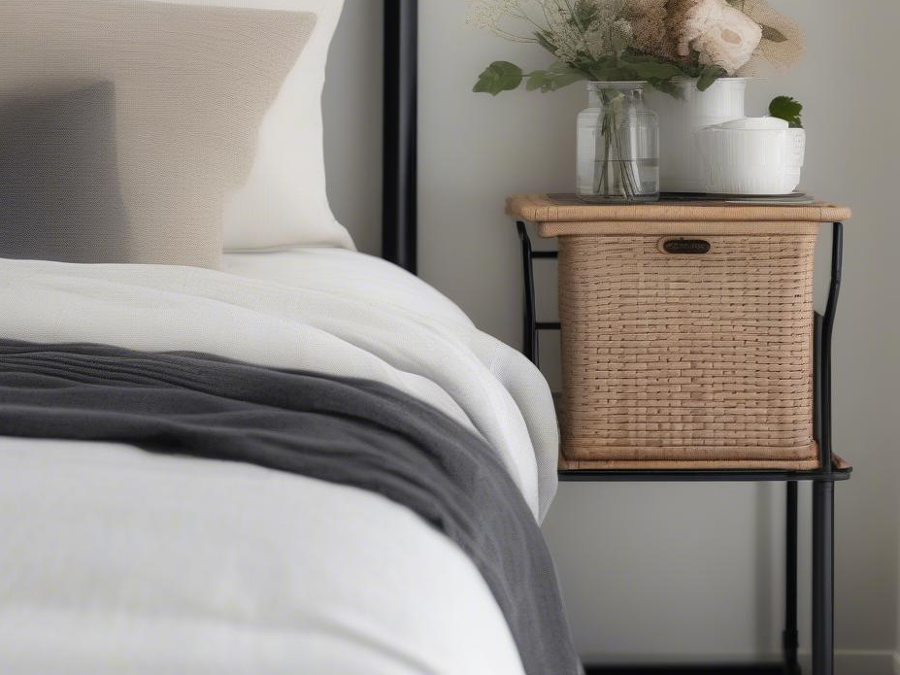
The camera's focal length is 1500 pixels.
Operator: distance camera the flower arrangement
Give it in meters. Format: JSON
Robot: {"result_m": 1.8}
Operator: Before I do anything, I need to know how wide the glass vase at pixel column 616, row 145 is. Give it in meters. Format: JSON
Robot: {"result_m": 0.1}
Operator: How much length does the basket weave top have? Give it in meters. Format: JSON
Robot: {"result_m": 0.4}
